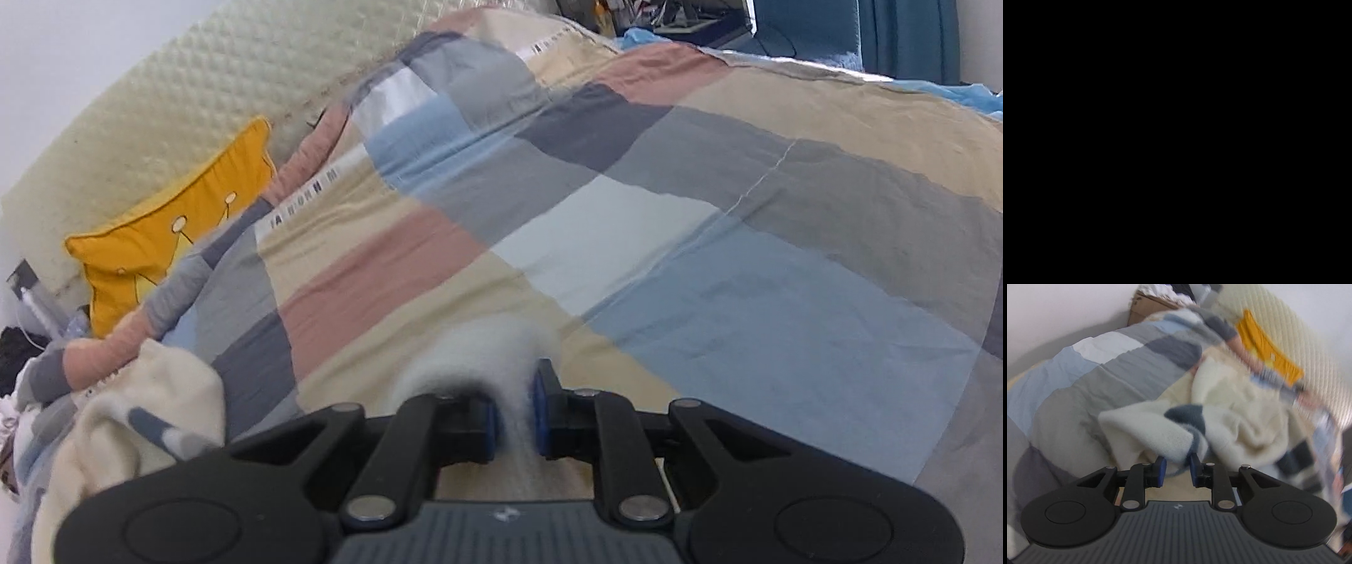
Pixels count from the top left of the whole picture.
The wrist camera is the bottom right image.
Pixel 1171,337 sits 60 centimeters from the camera.
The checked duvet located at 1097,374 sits 35 centimeters from the camera.
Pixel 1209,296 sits 104 centimeters from the camera.
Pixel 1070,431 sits 24 centimeters from the camera.
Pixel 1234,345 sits 73 centimeters from the camera.
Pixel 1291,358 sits 100 centimeters from the camera.
